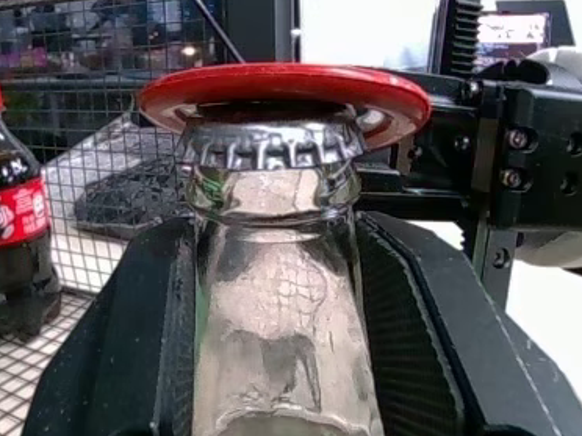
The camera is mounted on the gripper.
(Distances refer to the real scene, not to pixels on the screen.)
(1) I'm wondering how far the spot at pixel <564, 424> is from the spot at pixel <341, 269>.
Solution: Just about 1.4in.
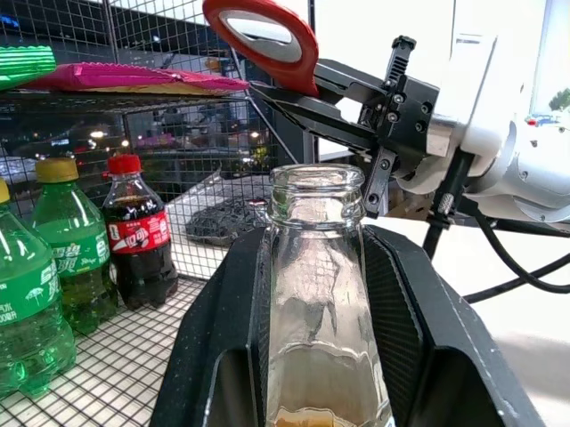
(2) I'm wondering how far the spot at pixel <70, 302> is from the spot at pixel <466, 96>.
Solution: Just about 13.4in.
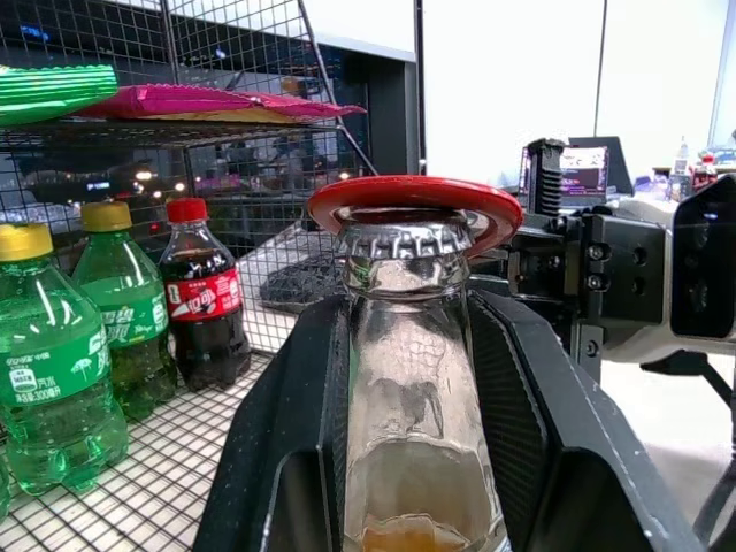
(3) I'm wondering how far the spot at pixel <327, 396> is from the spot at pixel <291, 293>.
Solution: Just about 19.4in.
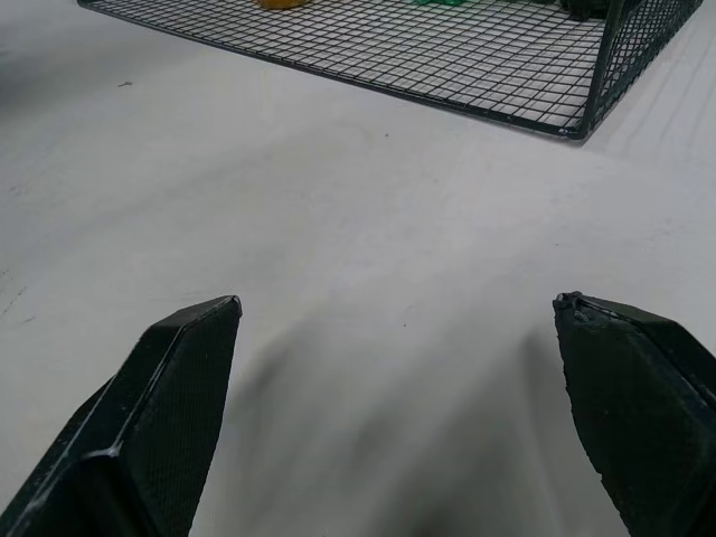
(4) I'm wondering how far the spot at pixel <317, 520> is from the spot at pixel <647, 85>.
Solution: Just about 9.9in.
